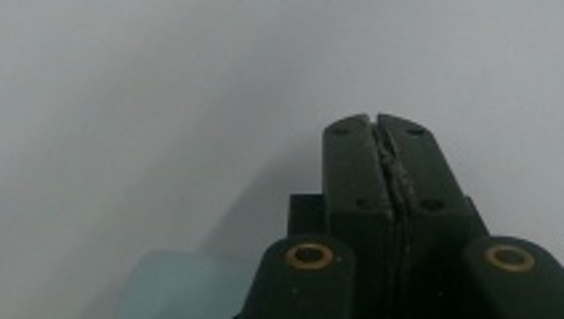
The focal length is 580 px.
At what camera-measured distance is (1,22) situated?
0.471 feet

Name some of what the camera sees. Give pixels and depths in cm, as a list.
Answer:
- blue handle (168,293): 9.7 cm

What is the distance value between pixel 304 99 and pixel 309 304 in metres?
0.069

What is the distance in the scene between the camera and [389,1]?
0.428ft

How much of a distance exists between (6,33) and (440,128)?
0.345 ft

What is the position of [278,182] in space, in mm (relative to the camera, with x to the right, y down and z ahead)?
(-1, 5, 123)

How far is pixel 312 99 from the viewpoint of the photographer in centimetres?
12.7

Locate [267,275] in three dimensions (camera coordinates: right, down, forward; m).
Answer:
(-0.002, 0.014, 0.070)

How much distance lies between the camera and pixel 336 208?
0.258 ft

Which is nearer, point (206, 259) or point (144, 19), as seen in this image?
point (206, 259)

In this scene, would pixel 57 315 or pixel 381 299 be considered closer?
pixel 381 299

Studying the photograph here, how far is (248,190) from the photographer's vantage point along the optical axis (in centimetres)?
12.4

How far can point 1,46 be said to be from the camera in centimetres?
14.2

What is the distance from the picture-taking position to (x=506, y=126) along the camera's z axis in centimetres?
11.9

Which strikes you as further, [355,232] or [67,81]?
[67,81]

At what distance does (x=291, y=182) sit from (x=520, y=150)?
0.158ft

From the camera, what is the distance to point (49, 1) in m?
0.143

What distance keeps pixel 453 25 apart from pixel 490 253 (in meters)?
0.070
